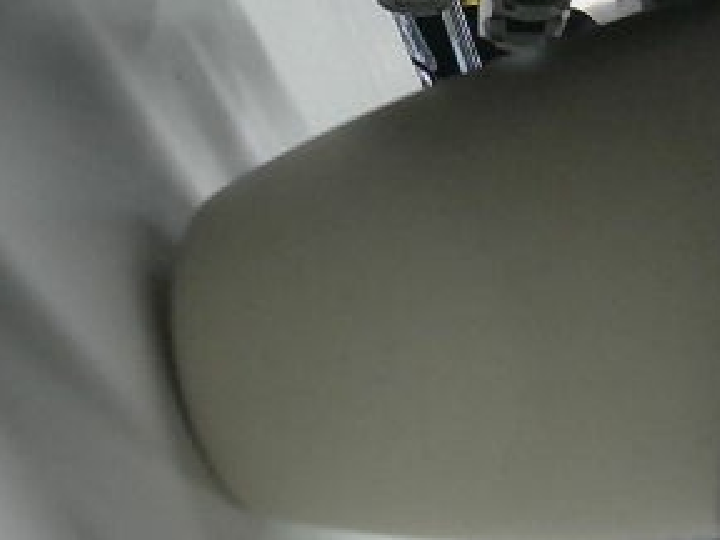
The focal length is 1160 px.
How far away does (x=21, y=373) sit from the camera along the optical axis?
0.130 metres

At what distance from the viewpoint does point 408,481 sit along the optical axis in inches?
5.17

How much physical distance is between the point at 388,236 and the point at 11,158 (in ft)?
0.167

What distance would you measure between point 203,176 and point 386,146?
0.088 m

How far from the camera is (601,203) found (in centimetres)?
11.4

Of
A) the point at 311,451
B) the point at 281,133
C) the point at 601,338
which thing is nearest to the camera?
the point at 601,338

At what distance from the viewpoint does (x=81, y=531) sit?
0.131m

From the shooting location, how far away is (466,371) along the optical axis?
0.400 ft

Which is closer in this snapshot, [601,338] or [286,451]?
[601,338]

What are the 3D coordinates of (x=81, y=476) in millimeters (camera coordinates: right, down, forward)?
(-32, 24, 135)

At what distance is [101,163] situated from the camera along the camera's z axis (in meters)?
0.171

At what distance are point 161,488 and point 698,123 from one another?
0.276ft

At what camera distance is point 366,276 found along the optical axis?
12.7 cm

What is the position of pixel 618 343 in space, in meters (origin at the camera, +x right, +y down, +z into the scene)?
(0.026, 0.007, 0.114)

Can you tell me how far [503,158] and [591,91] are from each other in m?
0.011

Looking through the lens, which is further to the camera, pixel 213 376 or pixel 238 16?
pixel 238 16

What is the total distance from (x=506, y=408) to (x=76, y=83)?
0.087 m

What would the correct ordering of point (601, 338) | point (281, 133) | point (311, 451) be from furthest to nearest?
point (281, 133) → point (311, 451) → point (601, 338)

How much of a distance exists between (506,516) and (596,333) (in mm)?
27

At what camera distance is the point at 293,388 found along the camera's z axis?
13.4 centimetres

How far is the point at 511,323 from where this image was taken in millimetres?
119

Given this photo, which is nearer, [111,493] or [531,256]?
[531,256]

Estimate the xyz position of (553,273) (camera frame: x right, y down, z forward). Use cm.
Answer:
(2.0, 0.0, 11.6)
